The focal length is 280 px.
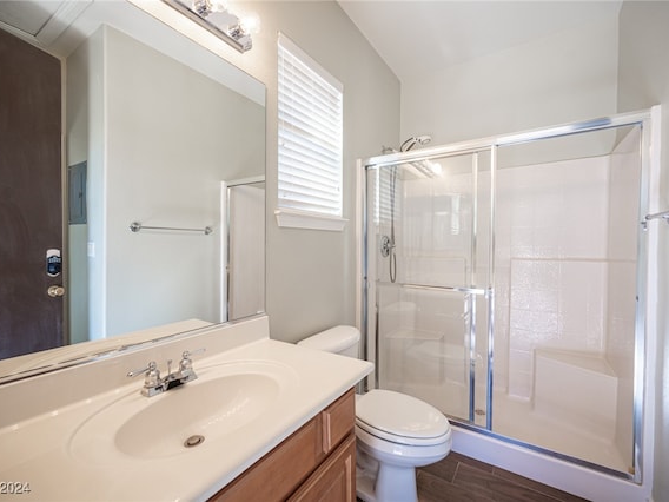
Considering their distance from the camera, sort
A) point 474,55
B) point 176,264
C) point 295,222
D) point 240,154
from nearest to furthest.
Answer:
point 176,264, point 240,154, point 295,222, point 474,55

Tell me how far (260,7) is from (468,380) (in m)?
2.50

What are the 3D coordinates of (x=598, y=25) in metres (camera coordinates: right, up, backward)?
(1.87, 1.59, -1.94)

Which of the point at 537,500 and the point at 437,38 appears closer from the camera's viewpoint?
the point at 537,500

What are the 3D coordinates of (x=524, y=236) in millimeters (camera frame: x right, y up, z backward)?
(1560, 121, -2269)

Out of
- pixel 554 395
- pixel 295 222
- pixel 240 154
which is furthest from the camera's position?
pixel 554 395

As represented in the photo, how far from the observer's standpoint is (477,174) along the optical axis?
6.51ft

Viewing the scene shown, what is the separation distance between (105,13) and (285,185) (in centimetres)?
85

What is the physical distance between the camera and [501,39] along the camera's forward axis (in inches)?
84.5

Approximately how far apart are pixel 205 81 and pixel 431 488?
221 centimetres

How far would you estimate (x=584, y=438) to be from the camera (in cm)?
173

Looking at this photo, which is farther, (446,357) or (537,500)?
(446,357)

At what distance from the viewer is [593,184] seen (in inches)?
81.4

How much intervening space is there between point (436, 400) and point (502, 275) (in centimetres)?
115

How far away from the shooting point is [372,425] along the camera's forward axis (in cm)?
125

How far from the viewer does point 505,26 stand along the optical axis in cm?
201

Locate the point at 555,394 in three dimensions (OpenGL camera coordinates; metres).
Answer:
(1.59, -1.03, -1.99)

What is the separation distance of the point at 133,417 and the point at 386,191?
78.7 inches

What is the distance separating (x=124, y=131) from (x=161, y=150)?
112 mm

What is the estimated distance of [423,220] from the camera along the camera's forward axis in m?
2.38

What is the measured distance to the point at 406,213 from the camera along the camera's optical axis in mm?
2422

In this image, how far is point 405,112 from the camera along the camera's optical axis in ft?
8.91
